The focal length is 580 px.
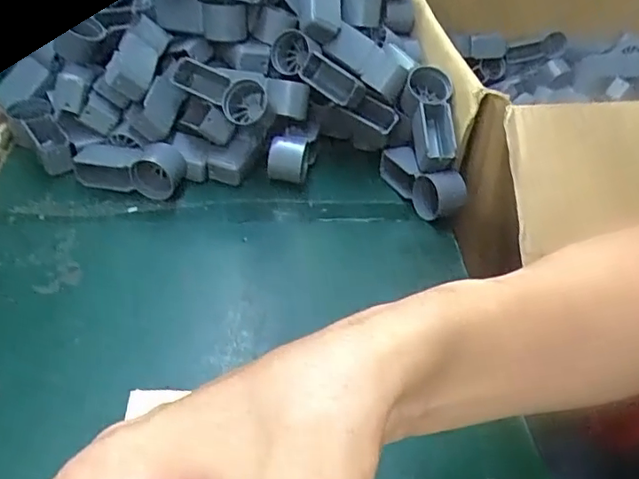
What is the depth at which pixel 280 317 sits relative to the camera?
1.363ft

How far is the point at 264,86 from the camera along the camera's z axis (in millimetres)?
516

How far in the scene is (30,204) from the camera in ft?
1.599

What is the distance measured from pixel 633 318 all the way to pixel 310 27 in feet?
1.291

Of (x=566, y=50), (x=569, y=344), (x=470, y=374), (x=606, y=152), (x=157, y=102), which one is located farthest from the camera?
(x=566, y=50)

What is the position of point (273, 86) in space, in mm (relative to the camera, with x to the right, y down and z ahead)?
(-41, -138, 519)

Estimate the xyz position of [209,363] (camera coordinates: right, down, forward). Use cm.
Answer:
(-7.2, 8.1, 37.9)

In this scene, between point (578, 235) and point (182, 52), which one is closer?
point (578, 235)

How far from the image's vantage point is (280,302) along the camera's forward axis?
16.76 inches

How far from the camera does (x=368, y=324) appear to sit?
0.655ft

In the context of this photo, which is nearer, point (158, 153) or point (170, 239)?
point (170, 239)

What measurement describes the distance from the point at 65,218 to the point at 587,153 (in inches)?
16.66

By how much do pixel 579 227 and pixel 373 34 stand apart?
283 mm

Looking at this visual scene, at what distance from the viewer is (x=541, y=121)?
0.440 meters

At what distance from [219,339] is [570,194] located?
0.290 meters

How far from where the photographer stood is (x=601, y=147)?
17.48 inches

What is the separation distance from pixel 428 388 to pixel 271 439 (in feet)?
0.213

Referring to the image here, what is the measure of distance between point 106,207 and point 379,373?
1.240 ft

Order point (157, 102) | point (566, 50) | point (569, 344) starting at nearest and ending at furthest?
1. point (569, 344)
2. point (157, 102)
3. point (566, 50)

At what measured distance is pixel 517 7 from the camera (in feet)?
2.802

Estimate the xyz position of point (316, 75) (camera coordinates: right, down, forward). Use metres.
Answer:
(-0.003, -0.152, 0.535)

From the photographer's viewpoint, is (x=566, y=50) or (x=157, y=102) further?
(x=566, y=50)

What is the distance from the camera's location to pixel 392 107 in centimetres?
53.1
